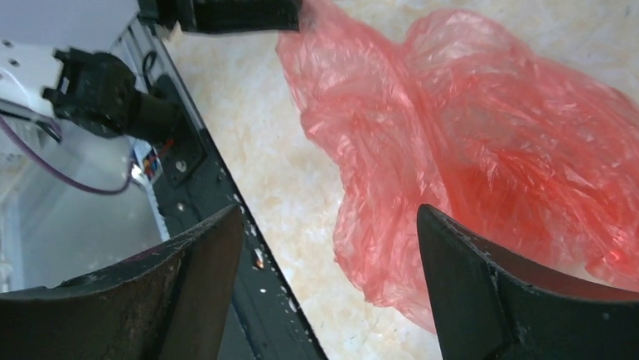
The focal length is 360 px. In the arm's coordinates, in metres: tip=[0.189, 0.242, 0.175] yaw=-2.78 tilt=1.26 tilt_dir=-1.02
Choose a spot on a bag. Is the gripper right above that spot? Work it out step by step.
Bag: at (562, 189)
Going straight down, the gripper lands at: (436, 250)
Offset right in the image ≈ 0.093 m
Offset up in the image ≈ 0.032 m
Image right, in the arm's axes = (cos(yaw), sin(yaw)) = (cos(-2.78), sin(-2.78)) = (-0.935, -0.354)
Image up, in the arm's axes = (-sin(yaw), cos(yaw)) = (0.354, -0.935)
Move = offset right × image right + offset up × image up = 0.093 × (-0.935, -0.354) + 0.032 × (0.354, -0.935) = (-0.076, -0.063) m
Goal = tip + move = (0.189, 0.242) + (-0.076, -0.063) = (0.113, 0.179) m
Length of the move = √((-0.076)² + (-0.063)²) = 0.099 m
Lined up (within 0.02 m)? 0.099 ≥ 0.02, so no
